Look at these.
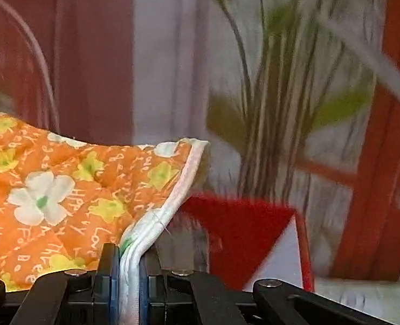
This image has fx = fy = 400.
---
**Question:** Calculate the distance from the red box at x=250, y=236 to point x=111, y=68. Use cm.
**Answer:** That's roughly 27.8 cm.

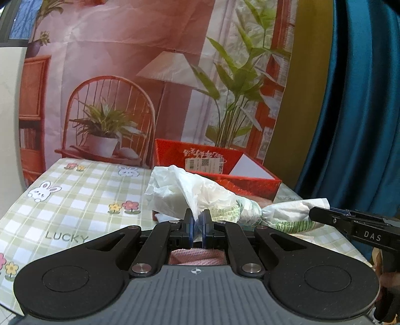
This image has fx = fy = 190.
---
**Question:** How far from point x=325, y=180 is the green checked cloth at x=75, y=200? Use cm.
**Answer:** They're about 86.2 cm apart.

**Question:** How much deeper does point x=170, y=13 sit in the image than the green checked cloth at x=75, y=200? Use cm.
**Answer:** The gap is 13.8 cm.

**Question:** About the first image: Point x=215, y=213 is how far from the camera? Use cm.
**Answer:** I'd say 33.6 cm.

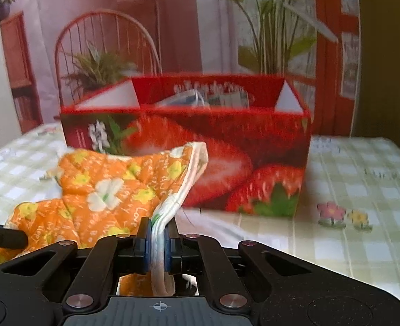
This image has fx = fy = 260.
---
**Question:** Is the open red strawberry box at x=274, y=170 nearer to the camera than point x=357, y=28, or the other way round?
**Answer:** The open red strawberry box at x=274, y=170, by the look of it.

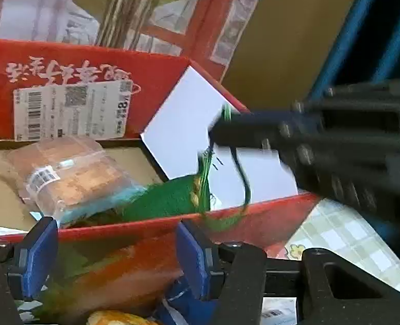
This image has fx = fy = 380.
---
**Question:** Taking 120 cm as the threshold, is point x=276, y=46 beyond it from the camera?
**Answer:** No

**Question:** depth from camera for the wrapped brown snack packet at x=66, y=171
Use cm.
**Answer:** About 31.2 cm.

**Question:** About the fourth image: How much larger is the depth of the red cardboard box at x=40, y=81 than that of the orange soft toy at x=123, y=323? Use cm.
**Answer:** by 11.8 cm

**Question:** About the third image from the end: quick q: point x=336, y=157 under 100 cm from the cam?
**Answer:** Yes

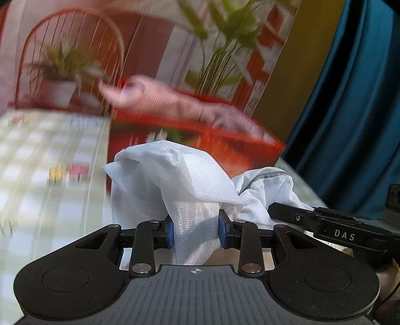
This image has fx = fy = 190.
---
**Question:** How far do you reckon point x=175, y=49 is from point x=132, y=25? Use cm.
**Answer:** Around 15.9 cm, point to point.

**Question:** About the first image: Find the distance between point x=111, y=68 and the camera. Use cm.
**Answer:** 48.6 cm, roughly.

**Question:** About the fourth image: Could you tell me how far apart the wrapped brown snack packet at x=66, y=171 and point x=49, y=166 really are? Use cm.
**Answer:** About 1.5 cm apart.

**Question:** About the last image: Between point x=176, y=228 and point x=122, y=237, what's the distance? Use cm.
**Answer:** It comes to 3.8 cm.

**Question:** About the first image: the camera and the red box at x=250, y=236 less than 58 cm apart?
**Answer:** Yes

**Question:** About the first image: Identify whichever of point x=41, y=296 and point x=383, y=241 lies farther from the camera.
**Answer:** It's point x=383, y=241.

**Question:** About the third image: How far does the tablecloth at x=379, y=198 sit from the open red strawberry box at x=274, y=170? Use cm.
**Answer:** I'd say 20.2 cm.

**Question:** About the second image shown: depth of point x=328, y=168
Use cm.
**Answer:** Roughly 61.8 cm from the viewpoint.

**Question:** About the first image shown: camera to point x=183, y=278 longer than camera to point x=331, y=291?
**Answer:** No

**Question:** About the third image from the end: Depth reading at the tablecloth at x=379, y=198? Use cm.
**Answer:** 32.3 cm or so.

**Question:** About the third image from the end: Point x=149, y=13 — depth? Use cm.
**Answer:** About 60.0 cm from the camera.

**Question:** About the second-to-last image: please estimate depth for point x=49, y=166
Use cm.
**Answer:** Somewhere near 30.8 cm.

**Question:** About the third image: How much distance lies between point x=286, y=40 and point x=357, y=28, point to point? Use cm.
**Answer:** Around 18.3 cm.

